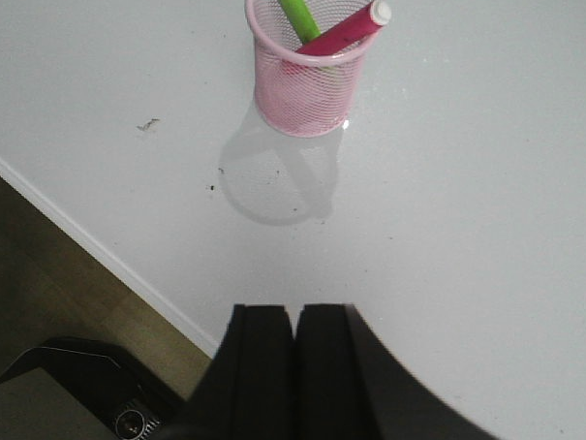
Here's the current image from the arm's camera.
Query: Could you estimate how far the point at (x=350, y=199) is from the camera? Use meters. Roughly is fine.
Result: 0.37
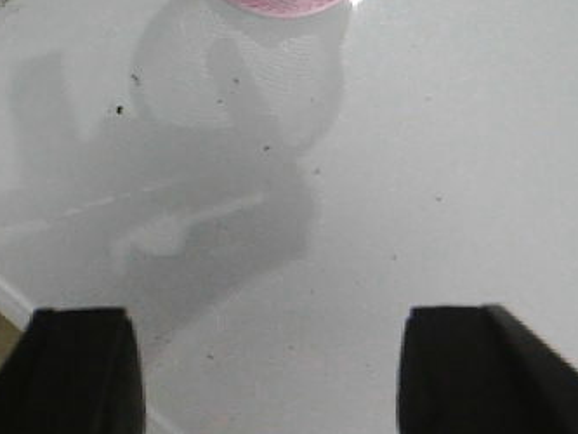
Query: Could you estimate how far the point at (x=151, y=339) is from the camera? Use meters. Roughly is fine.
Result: 0.33
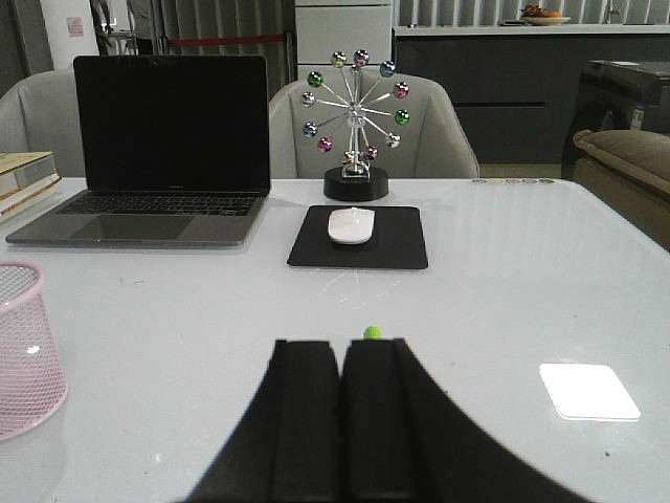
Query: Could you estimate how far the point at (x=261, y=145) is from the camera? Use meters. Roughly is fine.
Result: 0.83
